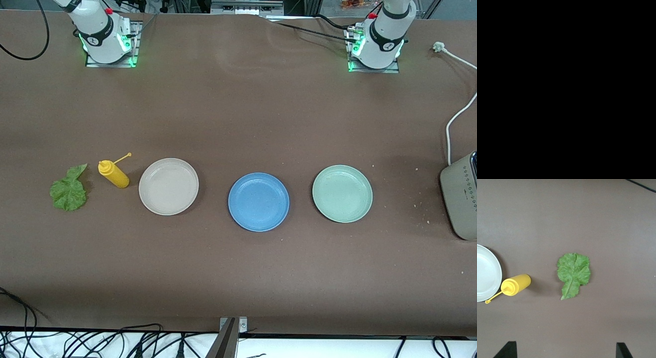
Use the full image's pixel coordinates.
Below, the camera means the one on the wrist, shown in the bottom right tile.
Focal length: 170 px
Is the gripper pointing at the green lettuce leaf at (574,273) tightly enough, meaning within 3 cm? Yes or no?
No.
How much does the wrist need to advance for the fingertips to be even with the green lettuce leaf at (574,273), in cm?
41.4 cm.
